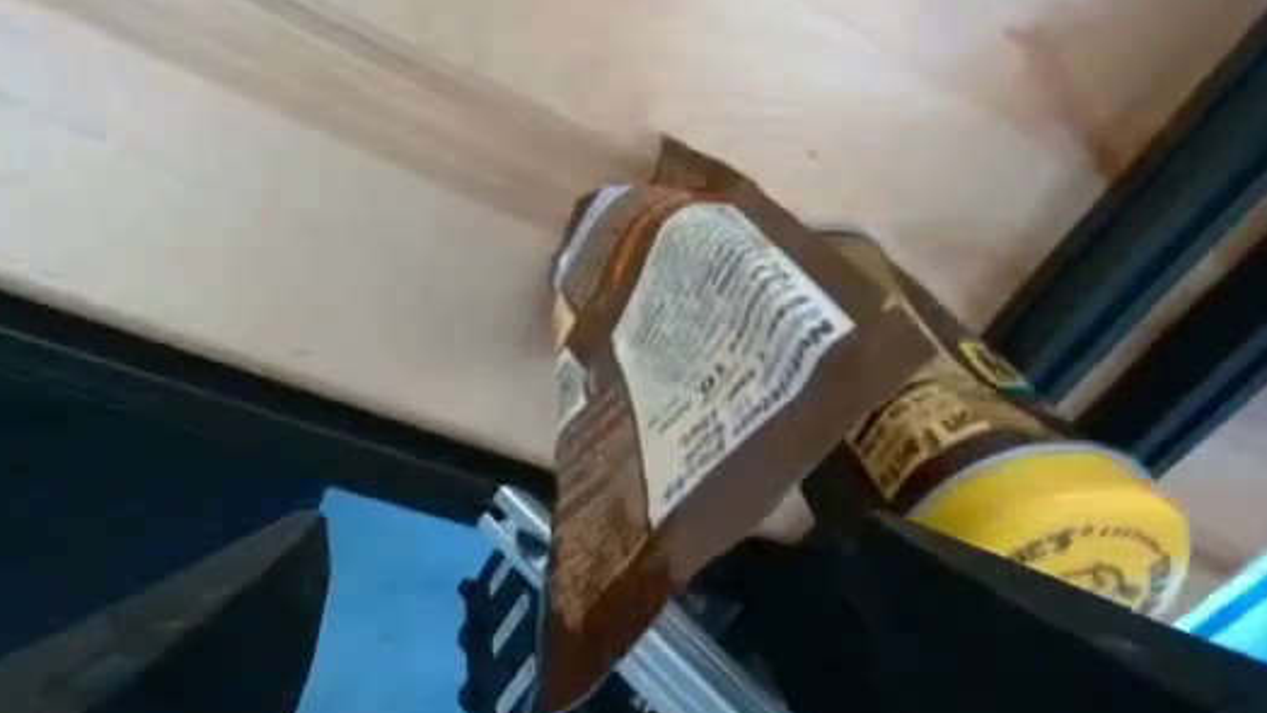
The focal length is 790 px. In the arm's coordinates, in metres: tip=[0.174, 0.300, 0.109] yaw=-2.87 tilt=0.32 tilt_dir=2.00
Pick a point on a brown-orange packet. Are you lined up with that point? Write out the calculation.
Brown-orange packet: at (690, 387)
Going straight down, the gripper lands at: (599, 545)
Offset right in the picture: about 0.013 m
Offset up in the picture: about 0.015 m
Picture right, in the arm's axes = (cos(yaw), sin(yaw)) = (cos(-2.87), sin(-2.87)) = (-0.963, -0.268)
Picture up, in the arm's axes = (-sin(yaw), cos(yaw)) = (0.268, -0.963)
Move = offset right * picture right + offset up * picture up = 0.013 * (-0.963, -0.268) + 0.015 * (0.268, -0.963) = (-0.008, -0.018) m
Target = tip + move = (0.174, 0.300) + (-0.008, -0.018) = (0.166, 0.282) m
Length of the move = sqrt((-0.008)^2 + (-0.018)^2) = 0.01970 m
Lined up (within 0.02 m)? 0.01970 < 0.02, so yes
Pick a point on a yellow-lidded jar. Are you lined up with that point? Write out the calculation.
Yellow-lidded jar: at (1028, 494)
Going straight down, the gripper lands at: (599, 545)
Offset right in the picture: about 0.067 m
Offset up in the picture: about -0.002 m
Picture right, in the arm's axes = (cos(yaw), sin(yaw)) = (cos(-2.87), sin(-2.87)) = (-0.963, -0.268)
Picture up, in the arm's axes = (-sin(yaw), cos(yaw)) = (0.268, -0.963)
Move = offset right * picture right + offset up * picture up = 0.067 * (-0.963, -0.268) + (-0.002) * (0.268, -0.963) = (-0.065, -0.016) m
Target = tip + move = (0.174, 0.300) + (-0.065, -0.016) = (0.109, 0.284) m
Length of the move = sqrt((-0.065)^2 + (-0.016)^2) = 0.067 m
Lined up (within 0.02 m)? 0.067 >= 0.02, so no
